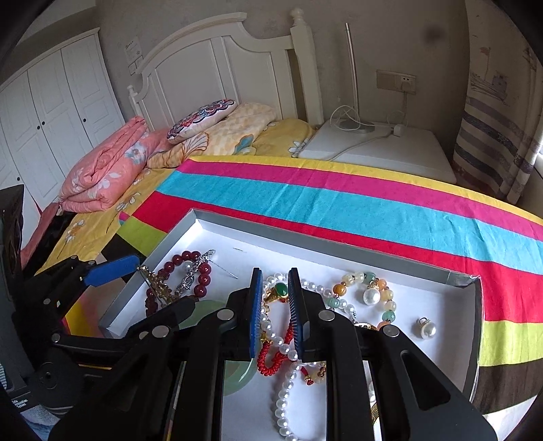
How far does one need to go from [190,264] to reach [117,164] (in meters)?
0.94

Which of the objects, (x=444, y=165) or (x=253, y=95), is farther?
(x=253, y=95)

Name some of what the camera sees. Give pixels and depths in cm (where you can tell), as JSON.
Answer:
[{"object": "shallow white box", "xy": [217, 234], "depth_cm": 22.7}, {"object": "gold green-stone ring", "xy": [280, 290]}, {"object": "multicoloured bead bracelet", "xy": [387, 295]}, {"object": "white pearl necklace", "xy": [285, 400]}, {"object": "loose pearl pendant", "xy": [426, 327], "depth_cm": 11.0}, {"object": "red cord", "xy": [264, 367]}]

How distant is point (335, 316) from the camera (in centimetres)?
7.6

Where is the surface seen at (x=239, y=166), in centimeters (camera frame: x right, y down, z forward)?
(-5.6, -9.8, 34.3)

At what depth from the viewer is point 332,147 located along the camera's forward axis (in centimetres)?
64.0

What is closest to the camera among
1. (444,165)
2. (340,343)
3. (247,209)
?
(340,343)

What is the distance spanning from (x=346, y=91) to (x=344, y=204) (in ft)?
2.64

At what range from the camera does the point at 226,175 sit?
0.33 metres

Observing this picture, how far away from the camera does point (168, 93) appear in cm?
110.8

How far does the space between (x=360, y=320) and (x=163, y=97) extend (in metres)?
1.64

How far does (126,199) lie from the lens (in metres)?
0.74

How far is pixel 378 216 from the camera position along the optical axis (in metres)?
0.21

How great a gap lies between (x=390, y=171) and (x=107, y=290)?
421 mm

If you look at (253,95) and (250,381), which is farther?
(253,95)

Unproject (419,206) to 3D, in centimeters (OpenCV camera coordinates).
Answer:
(17.3, -2.1, 20.3)

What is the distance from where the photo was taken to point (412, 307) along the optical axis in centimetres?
12.9

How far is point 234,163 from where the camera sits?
35.8 cm
